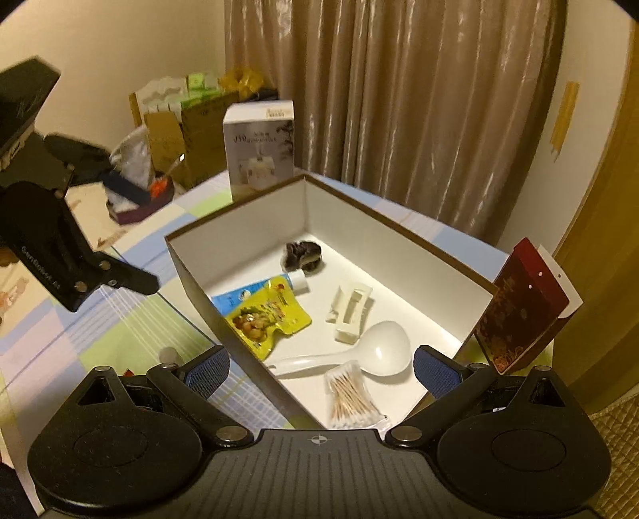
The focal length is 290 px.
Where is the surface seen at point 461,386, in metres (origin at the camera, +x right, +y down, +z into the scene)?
(0.042, 0.033, 0.075)

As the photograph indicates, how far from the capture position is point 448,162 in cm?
127.0

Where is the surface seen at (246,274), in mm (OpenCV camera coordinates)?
(-113, 2, 467)

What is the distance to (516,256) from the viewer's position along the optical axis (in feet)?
0.969

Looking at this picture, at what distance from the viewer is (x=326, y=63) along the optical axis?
122.7 cm

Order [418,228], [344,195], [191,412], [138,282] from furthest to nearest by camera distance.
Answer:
[418,228] → [344,195] → [138,282] → [191,412]

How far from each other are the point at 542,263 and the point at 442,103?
1.205 metres

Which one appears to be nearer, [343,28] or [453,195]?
[343,28]

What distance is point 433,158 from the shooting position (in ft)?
4.330

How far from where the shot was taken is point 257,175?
569mm

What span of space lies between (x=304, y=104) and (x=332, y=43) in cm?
41.6

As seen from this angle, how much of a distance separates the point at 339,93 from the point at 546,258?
4.340 ft

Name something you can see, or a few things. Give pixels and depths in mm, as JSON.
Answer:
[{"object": "blue tube", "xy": [298, 280], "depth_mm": 426}, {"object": "dark scrunchie", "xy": [302, 256], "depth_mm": 453}, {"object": "dark red gift box", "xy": [523, 308], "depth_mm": 284}, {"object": "yellow snack pouch", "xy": [266, 315], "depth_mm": 383}, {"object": "white humidifier carton", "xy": [260, 148], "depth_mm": 526}, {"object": "white spoon", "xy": [380, 349], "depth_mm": 351}]

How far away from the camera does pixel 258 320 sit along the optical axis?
1.252 feet

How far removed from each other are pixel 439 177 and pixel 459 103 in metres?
0.405

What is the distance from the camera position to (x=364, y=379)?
0.347 metres

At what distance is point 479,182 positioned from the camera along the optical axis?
4.031ft

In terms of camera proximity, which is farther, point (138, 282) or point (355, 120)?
point (355, 120)
